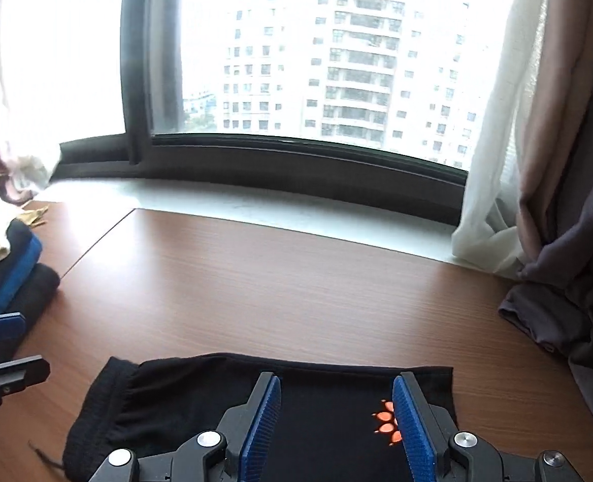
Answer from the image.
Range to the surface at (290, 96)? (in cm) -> Roughly 51.8 cm from the viewpoint.
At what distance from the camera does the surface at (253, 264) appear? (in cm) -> Depth: 40.3 cm.
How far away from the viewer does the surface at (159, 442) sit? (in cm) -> The camera is 19.8 cm from the surface at (159, 442).
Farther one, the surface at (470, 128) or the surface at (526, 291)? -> The surface at (470, 128) is further away.
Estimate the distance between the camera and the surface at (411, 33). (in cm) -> The depth is 39.1 cm.
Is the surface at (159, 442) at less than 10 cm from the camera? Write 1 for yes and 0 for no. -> 0
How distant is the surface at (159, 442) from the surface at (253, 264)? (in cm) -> approx 24.7 cm
